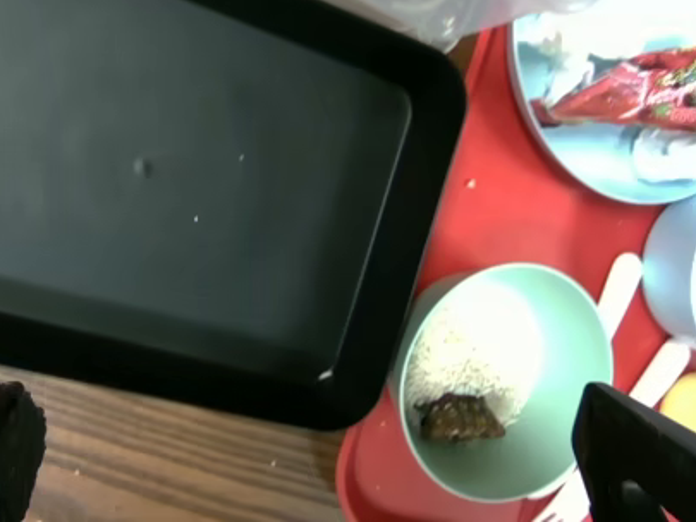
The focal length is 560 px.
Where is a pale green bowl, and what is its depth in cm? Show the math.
Pixel: (516, 467)
Edges: (448, 489), (546, 267)
Span in the image = √((546 - 448)² + (489 - 267)²) = 243 px
Real span ≈ 11.8 cm
Depth = focal length · real span / span in the image = 560 · 11.8 / 243 = 27.2 cm
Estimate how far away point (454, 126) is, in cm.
26.8
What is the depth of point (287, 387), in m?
0.290
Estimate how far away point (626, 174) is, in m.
0.331
